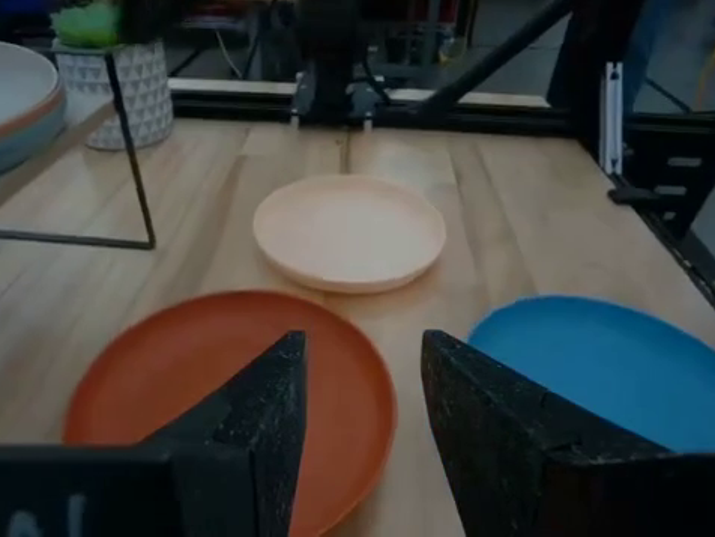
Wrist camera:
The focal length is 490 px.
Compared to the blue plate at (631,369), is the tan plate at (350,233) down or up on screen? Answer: Up
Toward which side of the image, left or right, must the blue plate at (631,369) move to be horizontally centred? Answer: Left
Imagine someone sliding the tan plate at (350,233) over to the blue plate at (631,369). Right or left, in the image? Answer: Right
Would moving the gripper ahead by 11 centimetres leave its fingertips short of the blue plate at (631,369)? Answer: Yes
